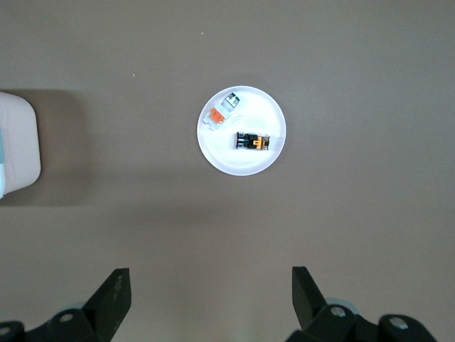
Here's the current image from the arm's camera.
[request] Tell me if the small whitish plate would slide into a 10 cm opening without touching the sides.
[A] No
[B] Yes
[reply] A
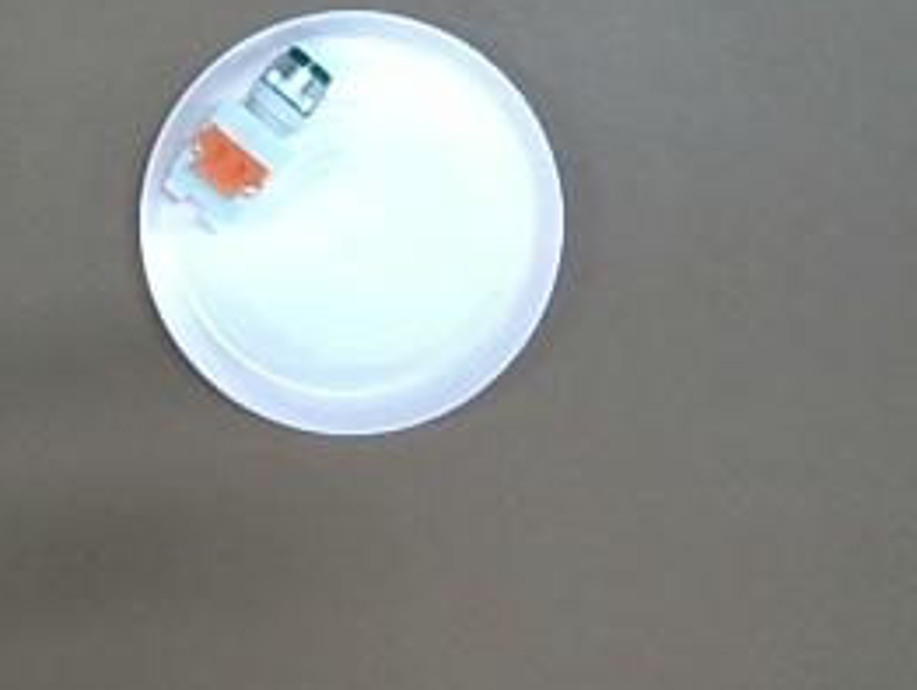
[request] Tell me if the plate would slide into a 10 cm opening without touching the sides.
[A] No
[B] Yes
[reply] A
